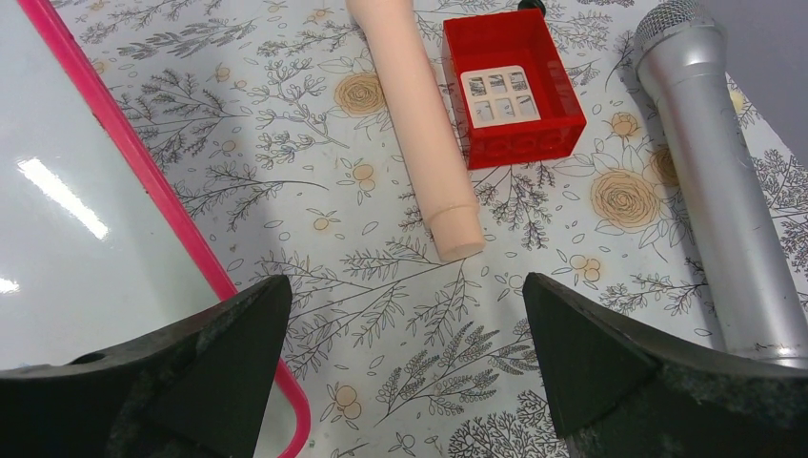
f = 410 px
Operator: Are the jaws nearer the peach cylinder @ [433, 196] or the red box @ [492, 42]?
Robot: Should be the peach cylinder.
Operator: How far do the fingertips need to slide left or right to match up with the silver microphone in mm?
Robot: My estimate is 160 millimeters right.
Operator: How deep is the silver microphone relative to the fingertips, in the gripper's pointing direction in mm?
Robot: That'd be 158 millimeters.
